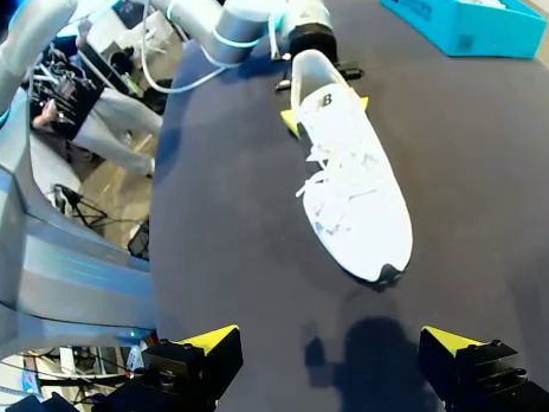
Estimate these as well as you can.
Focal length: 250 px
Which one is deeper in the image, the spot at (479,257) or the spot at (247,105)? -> the spot at (247,105)
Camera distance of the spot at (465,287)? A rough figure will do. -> 21 cm
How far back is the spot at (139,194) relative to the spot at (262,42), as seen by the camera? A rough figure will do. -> 117 cm
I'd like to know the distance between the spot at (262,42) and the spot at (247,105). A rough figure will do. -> 27 cm
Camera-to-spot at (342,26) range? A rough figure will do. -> 49 cm
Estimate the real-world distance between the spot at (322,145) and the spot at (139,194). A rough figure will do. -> 186 cm
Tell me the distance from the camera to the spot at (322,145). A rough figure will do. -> 25 cm
